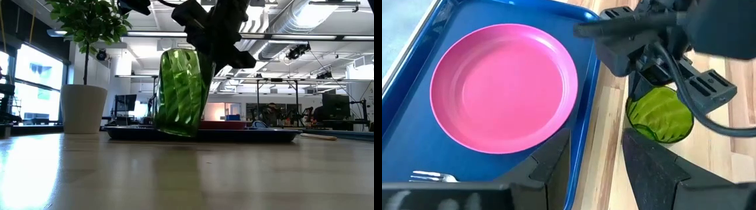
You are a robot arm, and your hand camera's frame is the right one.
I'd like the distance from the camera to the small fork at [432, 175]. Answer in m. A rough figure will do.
The small fork at [432, 175] sits about 0.36 meters away.
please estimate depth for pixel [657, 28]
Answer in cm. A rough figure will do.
Depth: 20 centimeters.
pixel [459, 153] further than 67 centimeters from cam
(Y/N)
N
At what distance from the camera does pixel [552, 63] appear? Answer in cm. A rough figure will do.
Close to 43 centimeters.
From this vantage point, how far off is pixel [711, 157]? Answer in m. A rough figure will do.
0.39 meters, roughly.
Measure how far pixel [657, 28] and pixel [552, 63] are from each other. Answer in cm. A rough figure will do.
Close to 26 centimeters.
